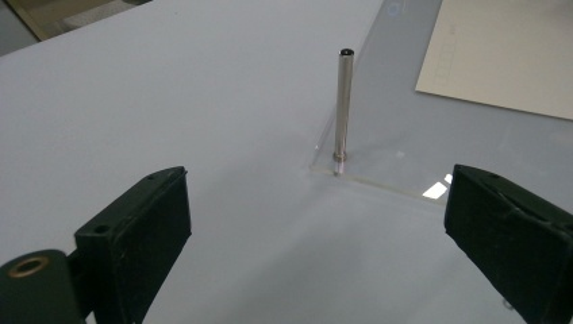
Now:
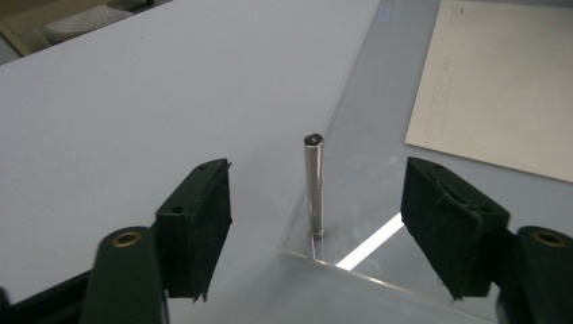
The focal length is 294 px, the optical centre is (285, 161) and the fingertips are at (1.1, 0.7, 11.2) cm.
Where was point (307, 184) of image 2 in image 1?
[337, 100]
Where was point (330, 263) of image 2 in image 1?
[353, 179]
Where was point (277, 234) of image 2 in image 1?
[306, 157]
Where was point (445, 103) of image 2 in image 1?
[451, 60]
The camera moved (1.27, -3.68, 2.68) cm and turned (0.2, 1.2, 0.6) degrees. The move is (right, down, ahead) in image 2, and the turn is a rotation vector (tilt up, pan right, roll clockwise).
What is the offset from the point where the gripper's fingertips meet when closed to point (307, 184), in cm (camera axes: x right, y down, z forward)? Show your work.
Same point in image 1: (337, 100)
Lens distortion: small
Without the rotation = (337, 100) rotated by (-0.2, -1.2, -0.6) degrees = (330, 101)
Parallax in y = 101 - 184 = -83 px
Pixels from centre = 101 - 161 = -60 px
Depth = (focal length * move down - pixels from centre * move ahead) / parallax = (294 * (-3.68) - (-60) * 2.68) / (-83) = (-1081.92 - (-160.8)) / (-83) = -921.12 / (-83) = 11.1 cm
Right of the camera = (x - centre x) * depth / focal length = (307 - 285) * 11.1 / 294 = 0.8 cm
Down from the camera = (y - centre y) * depth / focal length = (184 - 161) * 11.1 / 294 = 0.9 cm
From the fingertips = (right, down, depth) - fingertips = (0.8, 0.9, 11.1) - (1.1, 0.7, 11.2) = (-0.3, 0.2, -0.1) cm
Between the fingers? yes
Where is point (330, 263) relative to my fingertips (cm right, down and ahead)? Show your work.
Same point in image 1: (353, 179)
Lens distortion: small
Without the rotation = (353, 179) rotated by (-0.2, -1.2, -0.6) degrees = (347, 179)
Parallax in y = 179 - 263 = -84 px
Pixels from centre = 179 - 161 = 18 px
Depth = (focal length * move down - pixels from centre * move ahead) / parallax = (294 * (-3.68) - 18 * 2.68) / (-84) = (-1081.92 - 48.24) / (-84) = -1130.16 / (-84) = 13.5 cm
Right of the camera = (x - centre x) * depth / focal length = (330 - 285) * 13.5 / 294 = 2.1 cm
Down from the camera = (y - centre y) * depth / focal length = (263 - 161) * 13.5 / 294 = 4.7 cm
From the fingertips = (right, down, depth) - fingertips = (2.1, 4.7, 13.5) - (1.1, 0.7, 11.2) = (1.0, 4.0, 2.3) cm
Between the fingers? no
